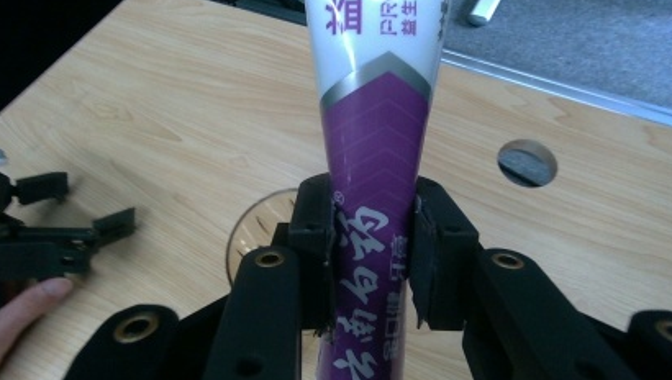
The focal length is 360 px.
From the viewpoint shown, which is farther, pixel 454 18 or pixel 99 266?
pixel 454 18

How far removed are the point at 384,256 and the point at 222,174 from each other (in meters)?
0.287

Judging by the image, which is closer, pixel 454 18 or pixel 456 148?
pixel 456 148

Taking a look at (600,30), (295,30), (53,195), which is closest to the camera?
(53,195)

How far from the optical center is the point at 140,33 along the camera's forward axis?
1.507 ft

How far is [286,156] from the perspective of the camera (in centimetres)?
34.7

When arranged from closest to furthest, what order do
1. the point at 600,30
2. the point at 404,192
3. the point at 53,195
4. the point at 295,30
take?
the point at 404,192 < the point at 53,195 < the point at 295,30 < the point at 600,30

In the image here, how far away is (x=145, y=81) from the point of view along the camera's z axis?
0.417m

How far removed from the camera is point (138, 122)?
0.389 m

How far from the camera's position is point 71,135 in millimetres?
392

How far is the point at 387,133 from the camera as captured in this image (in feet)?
0.265

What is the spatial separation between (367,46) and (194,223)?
0.290 meters

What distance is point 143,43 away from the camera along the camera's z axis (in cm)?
44.9

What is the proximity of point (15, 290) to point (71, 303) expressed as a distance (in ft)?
0.131

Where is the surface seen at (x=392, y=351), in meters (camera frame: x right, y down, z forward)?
(0.015, 0.043, 0.094)

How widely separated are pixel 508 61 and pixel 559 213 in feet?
3.342

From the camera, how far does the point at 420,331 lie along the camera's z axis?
10.36 inches

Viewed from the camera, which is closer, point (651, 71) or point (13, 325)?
point (13, 325)

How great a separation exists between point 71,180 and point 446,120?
386 mm

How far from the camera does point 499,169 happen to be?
1.039 ft

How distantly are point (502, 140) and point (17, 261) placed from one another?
0.397 metres

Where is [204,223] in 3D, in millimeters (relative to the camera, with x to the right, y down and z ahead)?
(-120, 31, 323)

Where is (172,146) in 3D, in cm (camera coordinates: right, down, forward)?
(-17.0, -4.5, 36.8)
